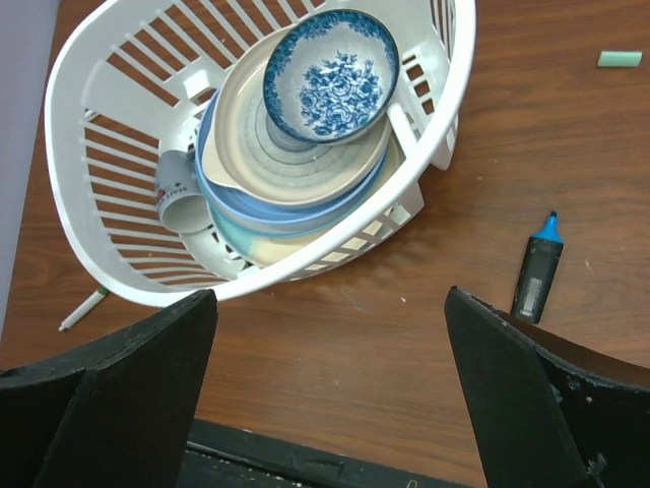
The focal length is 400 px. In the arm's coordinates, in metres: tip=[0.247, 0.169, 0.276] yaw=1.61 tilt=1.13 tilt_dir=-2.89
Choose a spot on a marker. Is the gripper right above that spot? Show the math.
Marker: at (544, 243)
Going straight down, the gripper lands at: (443, 321)
Gap right in the picture ≈ 0.093 m
Gap up in the picture ≈ 0.063 m
Picture right, in the arm's axes = (cos(yaw), sin(yaw)) = (cos(1.61), sin(1.61)) = (-0.039, 0.999)
Picture up, in the arm's axes = (-sin(yaw), cos(yaw)) = (-0.999, -0.039)
Move = gap right * picture right + gap up * picture up = 0.093 * (-0.039, 0.999) + 0.063 * (-0.999, -0.039) = (-0.067, 0.090) m
Target = tip + move = (0.247, 0.169) + (-0.067, 0.090) = (0.180, 0.259) m
Length of the move = sqrt((-0.067)^2 + 0.090^2) = 0.112 m
Lined up (within 0.02 m)? 0.112 >= 0.02, so no
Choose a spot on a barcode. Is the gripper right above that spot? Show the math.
Barcode: at (535, 284)
Going straight down, the gripper lands at: (443, 321)
Gap right in the picture ≈ 0.082 m
Gap up in the picture ≈ 0.030 m
Picture right, in the arm's axes = (cos(yaw), sin(yaw)) = (cos(1.61), sin(1.61)) = (-0.039, 0.999)
Picture up, in the arm's axes = (-sin(yaw), cos(yaw)) = (-0.999, -0.039)
Move = gap right * picture right + gap up * picture up = 0.082 * (-0.039, 0.999) + 0.030 * (-0.999, -0.039) = (-0.033, 0.081) m
Target = tip + move = (0.247, 0.169) + (-0.033, 0.081) = (0.214, 0.250) m
Length of the move = sqrt((-0.033)^2 + 0.081^2) = 0.087 m
Lined up (within 0.02 m)? 0.087 >= 0.02, so no
